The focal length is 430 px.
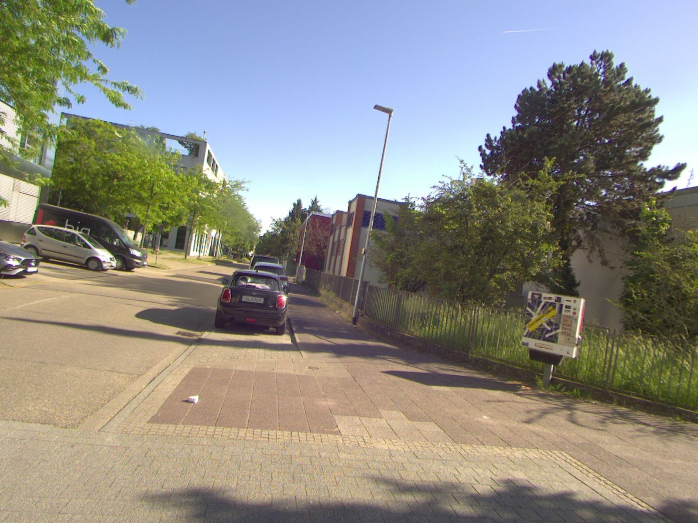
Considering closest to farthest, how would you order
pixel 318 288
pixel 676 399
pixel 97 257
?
pixel 676 399, pixel 97 257, pixel 318 288

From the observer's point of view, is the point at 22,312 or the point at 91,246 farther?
the point at 91,246

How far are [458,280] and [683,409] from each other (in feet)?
24.0

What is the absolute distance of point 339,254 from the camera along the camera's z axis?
1214 inches

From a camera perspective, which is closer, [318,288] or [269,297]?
[269,297]

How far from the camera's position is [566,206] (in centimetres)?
2343

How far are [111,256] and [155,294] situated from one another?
7.52 m

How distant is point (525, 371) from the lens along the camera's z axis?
8454 mm

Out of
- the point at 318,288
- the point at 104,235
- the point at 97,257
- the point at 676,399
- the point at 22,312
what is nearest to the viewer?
the point at 676,399

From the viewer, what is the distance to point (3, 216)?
71.7ft

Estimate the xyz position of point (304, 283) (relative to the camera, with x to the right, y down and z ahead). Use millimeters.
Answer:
(-3825, 1826, 36592)

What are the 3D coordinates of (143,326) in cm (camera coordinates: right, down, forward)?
(-433, 132, 891)

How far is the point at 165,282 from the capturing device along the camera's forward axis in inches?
770

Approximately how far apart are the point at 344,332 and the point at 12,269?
9.70 meters

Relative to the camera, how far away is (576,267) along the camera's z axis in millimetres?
28947

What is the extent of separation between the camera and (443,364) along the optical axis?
29.5ft

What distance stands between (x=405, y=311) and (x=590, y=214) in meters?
19.9

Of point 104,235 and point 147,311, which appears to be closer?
point 147,311

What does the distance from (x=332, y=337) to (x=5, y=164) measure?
10823 millimetres

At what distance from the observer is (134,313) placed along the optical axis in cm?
1026

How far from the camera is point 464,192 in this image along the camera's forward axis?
15.3 m

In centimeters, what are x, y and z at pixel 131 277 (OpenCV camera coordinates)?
(-1003, 71, 1956)

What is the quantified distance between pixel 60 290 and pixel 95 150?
2864cm
